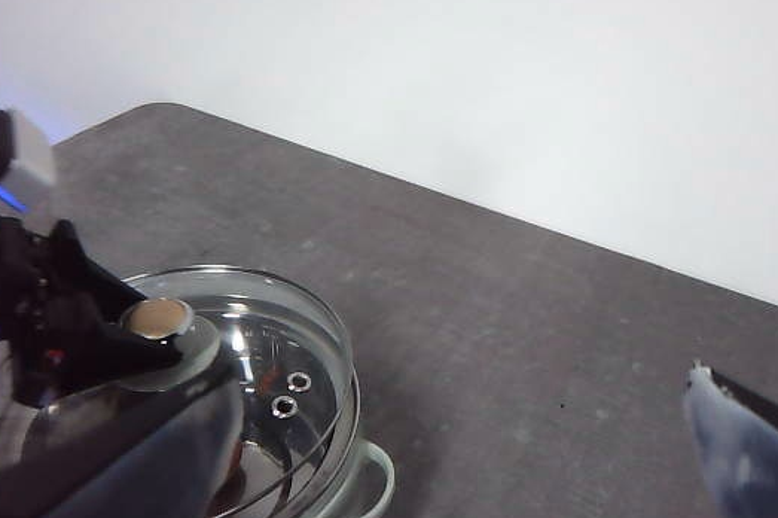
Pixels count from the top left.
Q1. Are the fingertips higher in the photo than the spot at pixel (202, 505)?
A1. yes

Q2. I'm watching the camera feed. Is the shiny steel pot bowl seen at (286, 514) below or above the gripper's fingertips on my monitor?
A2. below

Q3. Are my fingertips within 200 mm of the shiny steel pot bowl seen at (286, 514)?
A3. no

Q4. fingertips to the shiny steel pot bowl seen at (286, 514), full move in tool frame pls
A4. left: 108 mm, then down: 226 mm, then forward: 209 mm

